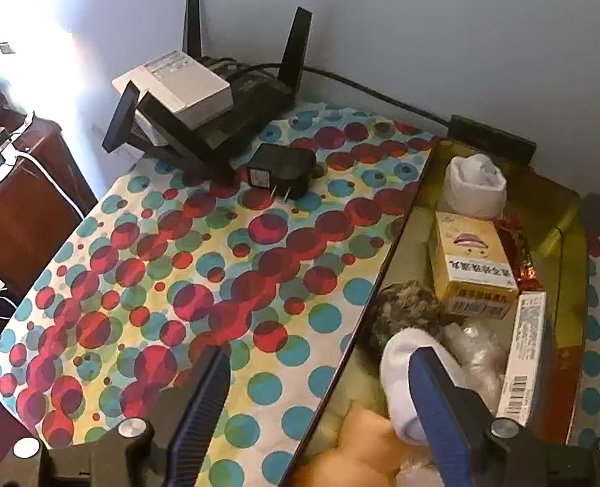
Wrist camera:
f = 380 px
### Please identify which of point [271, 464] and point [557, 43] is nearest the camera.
point [271, 464]

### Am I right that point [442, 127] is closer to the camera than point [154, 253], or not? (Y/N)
N

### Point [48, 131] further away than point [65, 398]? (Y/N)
Y

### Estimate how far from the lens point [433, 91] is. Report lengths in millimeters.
365 millimetres

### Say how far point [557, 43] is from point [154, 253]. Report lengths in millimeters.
413 millimetres

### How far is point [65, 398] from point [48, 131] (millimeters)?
777 millimetres

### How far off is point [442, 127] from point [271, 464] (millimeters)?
367 millimetres

